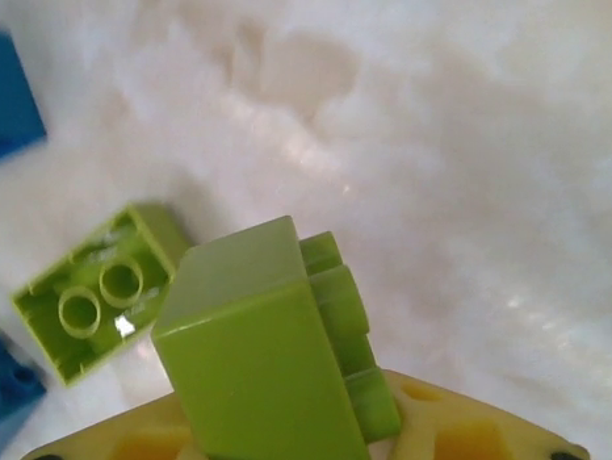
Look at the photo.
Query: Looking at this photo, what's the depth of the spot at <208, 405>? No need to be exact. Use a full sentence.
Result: The camera is separated from the spot at <208, 405> by 62 mm.
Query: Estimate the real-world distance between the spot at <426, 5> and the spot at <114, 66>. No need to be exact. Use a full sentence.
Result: Between the spot at <426, 5> and the spot at <114, 66>, the distance is 97 mm.
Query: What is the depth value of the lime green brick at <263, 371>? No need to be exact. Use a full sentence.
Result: From the viewpoint of this photo, the lime green brick at <263, 371> is 62 mm away.
